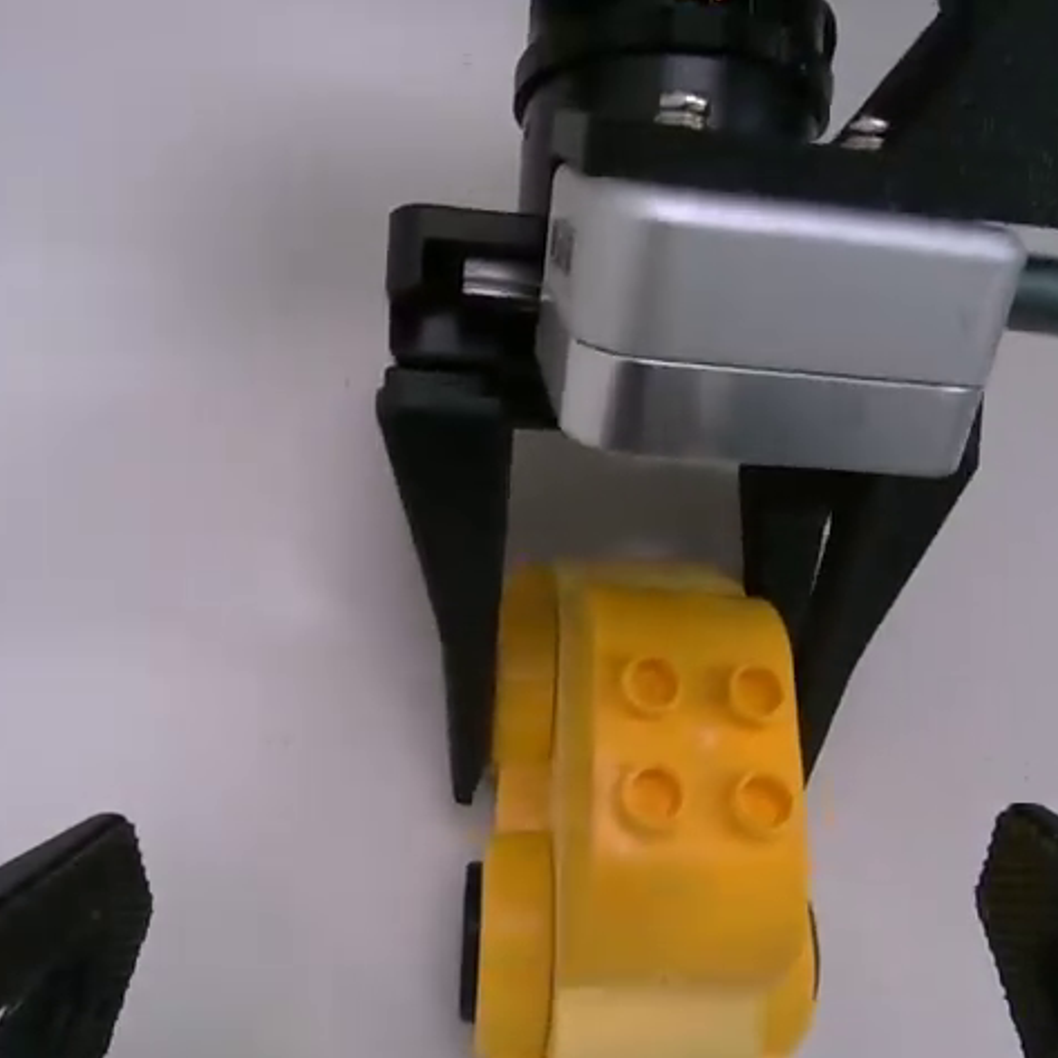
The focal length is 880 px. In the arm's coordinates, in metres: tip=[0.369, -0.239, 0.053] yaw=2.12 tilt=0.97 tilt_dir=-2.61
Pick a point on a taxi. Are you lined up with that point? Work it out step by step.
Taxi: pixel (678, 779)
Going straight down, the gripper lands at: (560, 904)
Error right in the image ≈ 0.018 m
Error up in the image ≈ 0.016 m
Image right, in the arm's axes = (cos(yaw), sin(yaw)) = (cos(2.12), sin(2.12)) = (-0.522, 0.853)
Image up, in the arm's axes = (-sin(yaw), cos(yaw)) = (-0.853, -0.522)
Move = error right · image right + error up · image up = 0.018 · (-0.522, 0.853) + 0.016 · (-0.853, -0.522) = (-0.023, 0.007) m
Goal = tip + move = (0.369, -0.239) + (-0.023, 0.007) = (0.346, -0.232) m
Length of the move = √((-0.023)² + 0.007²) = 0.024 m
Lined up (within 0.02 m)? 0.024 ≥ 0.02, so no
